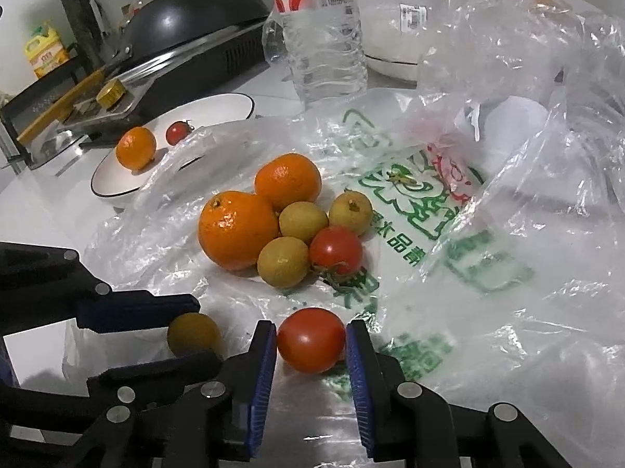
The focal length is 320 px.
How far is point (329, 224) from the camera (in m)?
0.17
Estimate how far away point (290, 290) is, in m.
0.16
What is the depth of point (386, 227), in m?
0.18
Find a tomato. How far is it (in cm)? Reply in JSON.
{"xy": [311, 339], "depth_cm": 11.6}
